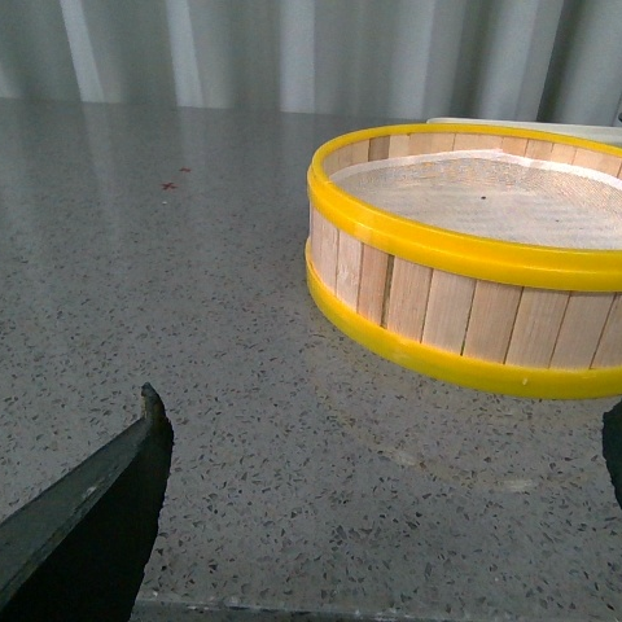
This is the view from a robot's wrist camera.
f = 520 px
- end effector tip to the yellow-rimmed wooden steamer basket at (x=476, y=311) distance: 0.114m
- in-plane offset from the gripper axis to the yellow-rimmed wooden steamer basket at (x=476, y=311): 0.046m right / 0.030m down
